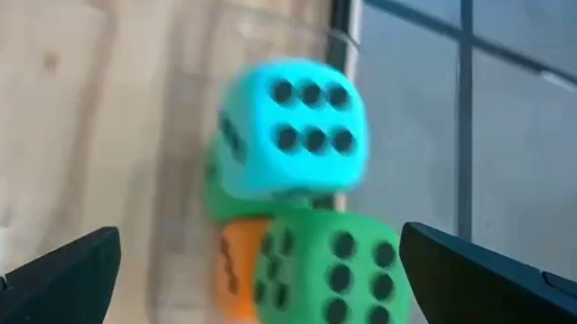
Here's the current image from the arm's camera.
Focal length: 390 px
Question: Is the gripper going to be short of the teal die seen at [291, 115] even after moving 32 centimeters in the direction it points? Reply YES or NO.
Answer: NO

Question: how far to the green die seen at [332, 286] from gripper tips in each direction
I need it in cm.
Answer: To touch the green die seen at [332, 286], the robot must shift its gripper 5 centimeters right, 8 centimeters down and 9 centimeters forward.

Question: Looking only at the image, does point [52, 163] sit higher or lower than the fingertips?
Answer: Point [52, 163] is higher in the image.

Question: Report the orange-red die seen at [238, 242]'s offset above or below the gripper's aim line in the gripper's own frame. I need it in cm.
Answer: In the gripper's frame, the vertical correction needed to align with the orange-red die seen at [238, 242] is 10 centimeters down.

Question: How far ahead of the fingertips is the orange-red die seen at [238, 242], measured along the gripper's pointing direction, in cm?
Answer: The along-axis distance from the fingertips to the orange-red die seen at [238, 242] works out to 18 centimeters.

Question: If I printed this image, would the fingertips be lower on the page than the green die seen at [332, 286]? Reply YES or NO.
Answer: NO.

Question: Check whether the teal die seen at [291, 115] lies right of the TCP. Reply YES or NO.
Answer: YES

